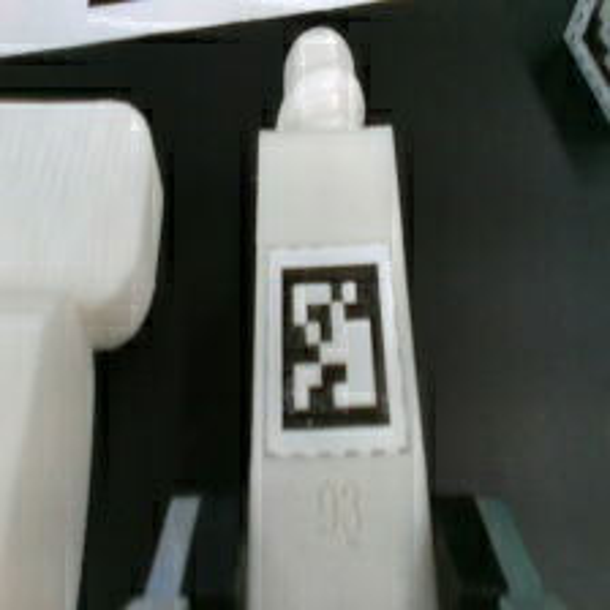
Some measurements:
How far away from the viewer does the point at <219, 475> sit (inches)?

Around 4.2 in.

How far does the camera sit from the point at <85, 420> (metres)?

Around 0.100 m.

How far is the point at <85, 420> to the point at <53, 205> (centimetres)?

Around 3.0 cm.

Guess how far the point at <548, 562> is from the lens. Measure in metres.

Around 0.102 m.

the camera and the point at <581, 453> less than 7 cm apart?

No.

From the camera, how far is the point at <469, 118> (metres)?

Around 0.146 m.

